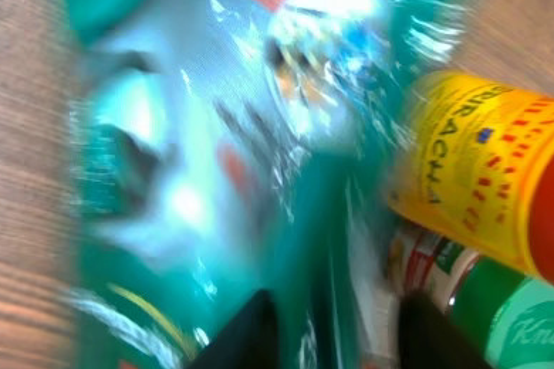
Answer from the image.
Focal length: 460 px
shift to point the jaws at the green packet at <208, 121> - 0.05 metres to the left, then 0.01 metres up.
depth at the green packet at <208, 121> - 0.16 metres.
